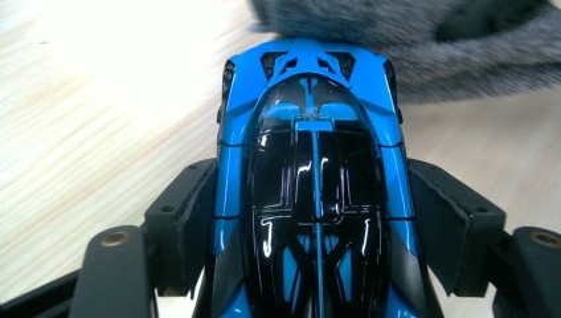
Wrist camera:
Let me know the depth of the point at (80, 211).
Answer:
That's 16.4 cm.
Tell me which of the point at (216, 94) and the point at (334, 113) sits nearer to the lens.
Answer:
Looks like the point at (334, 113).
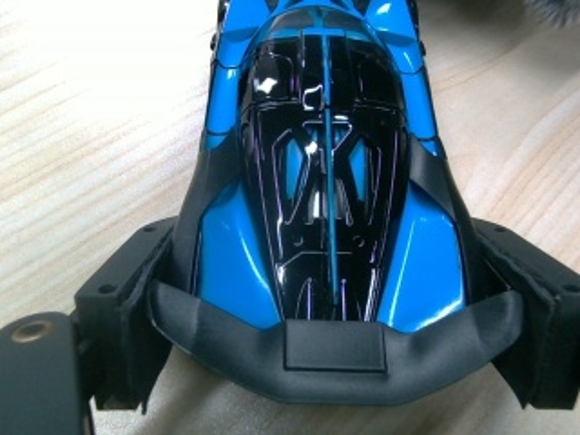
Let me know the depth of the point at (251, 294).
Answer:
That's 7.0 cm.
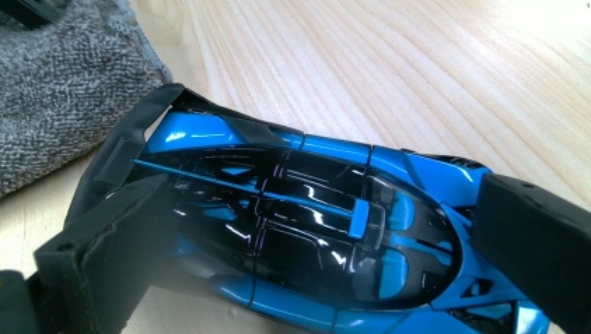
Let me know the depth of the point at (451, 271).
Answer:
That's 8.5 cm.
